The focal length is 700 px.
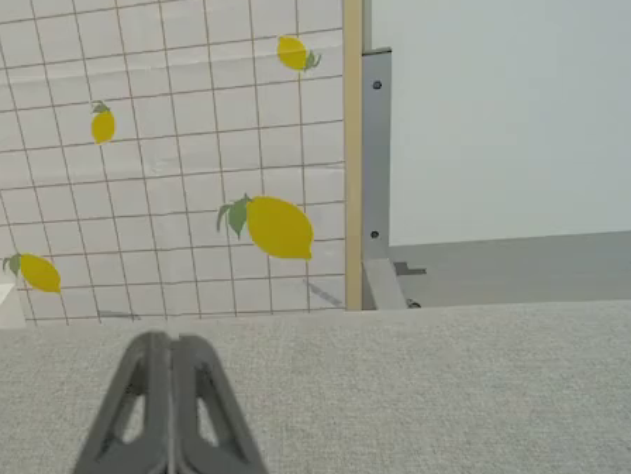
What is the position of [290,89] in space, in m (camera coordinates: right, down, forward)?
(-0.030, -0.166, 0.820)

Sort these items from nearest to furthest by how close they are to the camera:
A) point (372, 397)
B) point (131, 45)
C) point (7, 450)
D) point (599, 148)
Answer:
point (7, 450) < point (372, 397) < point (131, 45) < point (599, 148)

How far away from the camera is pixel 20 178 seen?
84.8cm

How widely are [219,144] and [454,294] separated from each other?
485 millimetres

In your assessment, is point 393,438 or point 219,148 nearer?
point 393,438

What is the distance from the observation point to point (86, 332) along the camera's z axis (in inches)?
15.61

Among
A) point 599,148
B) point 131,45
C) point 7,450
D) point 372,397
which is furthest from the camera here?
point 599,148

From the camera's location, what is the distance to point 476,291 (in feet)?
3.761

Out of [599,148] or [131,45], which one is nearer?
[131,45]

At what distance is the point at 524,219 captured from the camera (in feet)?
3.609

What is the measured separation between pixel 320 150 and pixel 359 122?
53 millimetres

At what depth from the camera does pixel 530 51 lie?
99.9cm

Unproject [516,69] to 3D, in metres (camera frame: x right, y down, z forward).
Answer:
(0.252, -0.215, 1.007)

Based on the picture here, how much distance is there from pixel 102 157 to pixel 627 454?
2.267ft

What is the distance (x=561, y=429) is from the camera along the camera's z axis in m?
0.310

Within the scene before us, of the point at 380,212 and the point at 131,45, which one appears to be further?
the point at 380,212

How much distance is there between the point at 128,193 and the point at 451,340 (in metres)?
0.582

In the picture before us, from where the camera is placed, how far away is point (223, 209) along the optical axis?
0.879m

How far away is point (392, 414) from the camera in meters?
0.316

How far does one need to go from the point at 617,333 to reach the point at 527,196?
72.0cm

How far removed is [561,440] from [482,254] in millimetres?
834

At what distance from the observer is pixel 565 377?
34.5cm

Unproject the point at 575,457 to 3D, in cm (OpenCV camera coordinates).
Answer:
(9.8, 8.6, 29.3)
